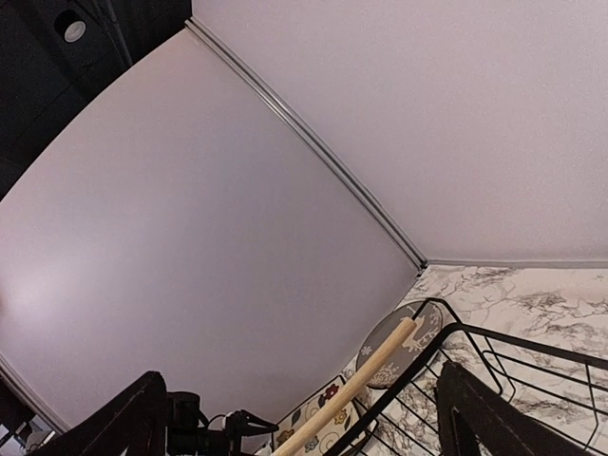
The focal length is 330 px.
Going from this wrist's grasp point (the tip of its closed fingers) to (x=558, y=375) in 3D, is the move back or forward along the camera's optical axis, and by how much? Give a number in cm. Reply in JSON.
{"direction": "forward", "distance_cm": 20.5}

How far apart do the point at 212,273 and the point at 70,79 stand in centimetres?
333.9

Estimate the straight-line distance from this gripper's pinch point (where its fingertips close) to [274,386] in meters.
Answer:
0.760

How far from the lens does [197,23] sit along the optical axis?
0.771 m

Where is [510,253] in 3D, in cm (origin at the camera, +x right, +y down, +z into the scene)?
(42.3, 5.4, 55.1)

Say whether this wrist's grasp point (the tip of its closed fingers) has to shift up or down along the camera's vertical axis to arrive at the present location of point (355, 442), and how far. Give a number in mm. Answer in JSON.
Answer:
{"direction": "down", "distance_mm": 312}

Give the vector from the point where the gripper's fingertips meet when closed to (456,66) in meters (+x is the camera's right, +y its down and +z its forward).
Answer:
(0.217, -0.267, 0.279)

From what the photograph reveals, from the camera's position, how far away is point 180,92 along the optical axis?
76.9 centimetres

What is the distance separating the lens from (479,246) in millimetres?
631

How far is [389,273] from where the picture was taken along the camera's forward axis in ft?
2.852

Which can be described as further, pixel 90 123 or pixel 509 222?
pixel 90 123

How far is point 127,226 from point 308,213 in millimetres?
448

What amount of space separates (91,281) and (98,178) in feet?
0.831

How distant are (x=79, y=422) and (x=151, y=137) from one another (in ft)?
2.552

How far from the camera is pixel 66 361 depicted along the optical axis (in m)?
0.637

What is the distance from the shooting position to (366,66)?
504mm

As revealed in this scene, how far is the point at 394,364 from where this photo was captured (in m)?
0.579

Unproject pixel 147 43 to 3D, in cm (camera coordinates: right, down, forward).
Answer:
(-176.9, -217.6, 322.0)

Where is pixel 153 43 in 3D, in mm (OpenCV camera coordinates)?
(-1723, -2205, 3285)

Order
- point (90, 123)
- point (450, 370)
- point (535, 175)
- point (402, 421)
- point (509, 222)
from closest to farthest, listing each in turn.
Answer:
point (450, 370) → point (535, 175) → point (402, 421) → point (509, 222) → point (90, 123)

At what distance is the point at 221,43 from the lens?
2.595 ft

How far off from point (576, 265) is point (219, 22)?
0.935 m

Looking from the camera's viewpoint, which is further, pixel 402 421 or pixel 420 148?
pixel 420 148

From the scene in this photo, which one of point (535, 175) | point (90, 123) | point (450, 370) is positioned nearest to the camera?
point (450, 370)

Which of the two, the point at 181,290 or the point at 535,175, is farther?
the point at 181,290

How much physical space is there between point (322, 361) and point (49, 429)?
0.895 metres

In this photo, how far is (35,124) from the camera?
8.449 feet
